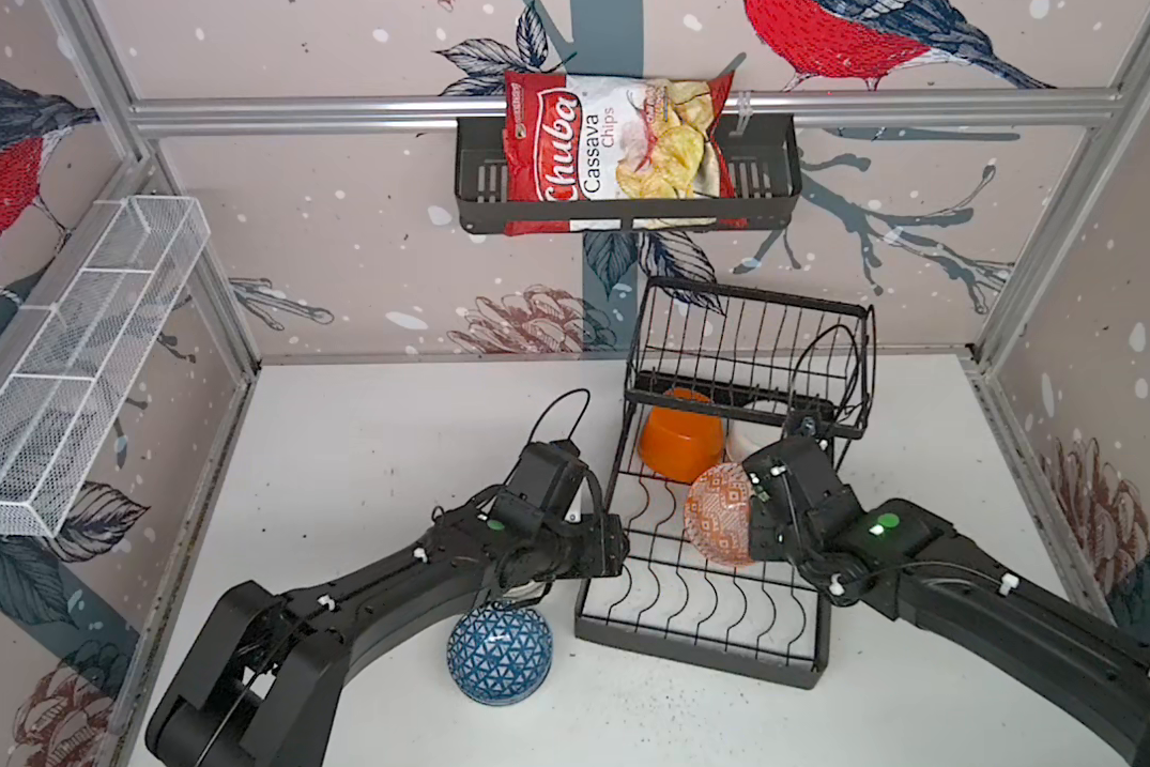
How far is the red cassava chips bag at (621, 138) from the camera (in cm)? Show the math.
Edges: (621, 72), (621, 204)
Physical size ~ 14.3 cm
Size in the image = 204 - 72 = 132 px
Focal length ~ 780 px
Depth = focal length * physical size / size in the image = 780 * 14.3 / 132 = 84.5 cm
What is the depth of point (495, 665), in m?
0.881
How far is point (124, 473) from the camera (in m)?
0.971
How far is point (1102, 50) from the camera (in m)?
0.907
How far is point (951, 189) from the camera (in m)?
1.061
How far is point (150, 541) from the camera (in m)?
1.018
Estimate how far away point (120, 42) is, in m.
0.899
